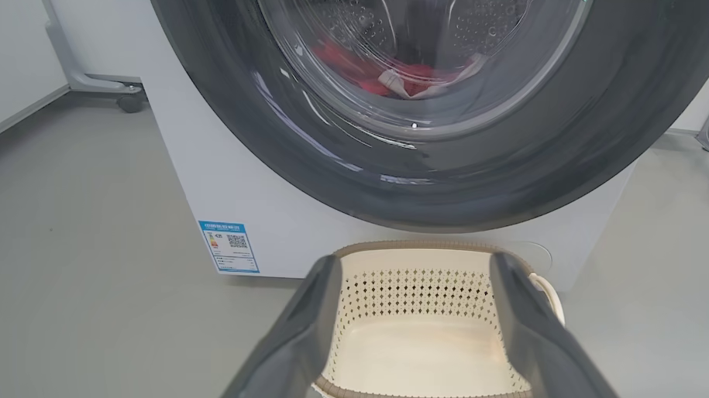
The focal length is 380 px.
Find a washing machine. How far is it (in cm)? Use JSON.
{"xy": [421, 80], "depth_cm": 44.1}
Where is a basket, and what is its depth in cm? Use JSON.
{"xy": [418, 381], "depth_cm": 50.8}
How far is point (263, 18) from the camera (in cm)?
36.5
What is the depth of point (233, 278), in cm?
62.2
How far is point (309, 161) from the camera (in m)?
0.41
